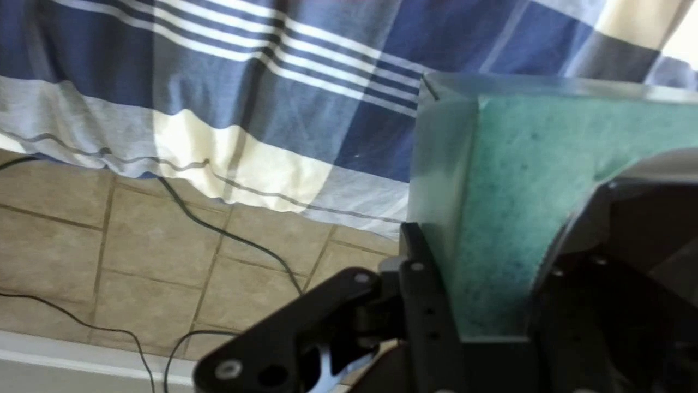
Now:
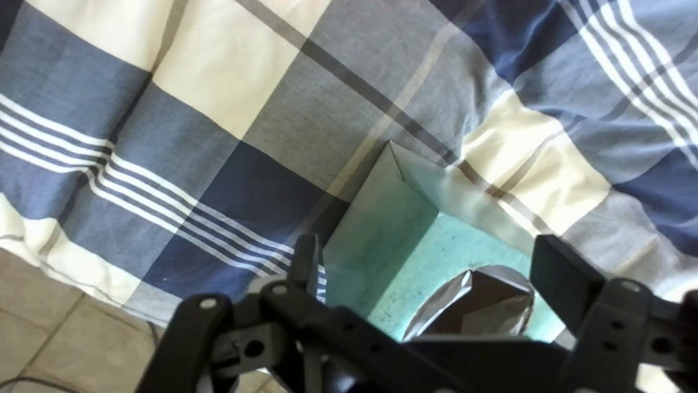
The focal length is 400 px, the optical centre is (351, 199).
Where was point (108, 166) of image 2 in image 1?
[285, 37]
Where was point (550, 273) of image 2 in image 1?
on the gripper
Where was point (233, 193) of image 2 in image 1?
[416, 31]
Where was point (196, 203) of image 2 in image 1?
[379, 55]
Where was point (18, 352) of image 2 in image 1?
[178, 314]
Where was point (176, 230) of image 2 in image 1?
[362, 95]
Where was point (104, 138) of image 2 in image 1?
[274, 7]
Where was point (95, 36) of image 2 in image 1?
out of view
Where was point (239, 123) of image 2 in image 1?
out of view
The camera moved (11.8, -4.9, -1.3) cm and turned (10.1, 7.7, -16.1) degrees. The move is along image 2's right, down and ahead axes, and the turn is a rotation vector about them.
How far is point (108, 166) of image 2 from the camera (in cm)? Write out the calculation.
Match in image 1: (285, 37)
Lens distortion: small
Without the rotation = (285, 37) rotated by (-10.1, -7.7, 16.1) degrees = (271, 92)
Shift in x = 271 - 108 = 163 px
Pixels from centre = 271 - 351 = -80 px
Depth = (focal length × move right - pixels from centre × move ahead) / shift = (400 × 11.8 - (-80) × (-1.3)) / 163 = (4720 - 104) / 163 = 4616 / 163 = 28.3 cm
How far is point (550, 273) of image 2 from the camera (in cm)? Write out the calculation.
Match in image 1: it moves with the camera, so can't triangulate
Depth by eye ≈ 14.4 cm
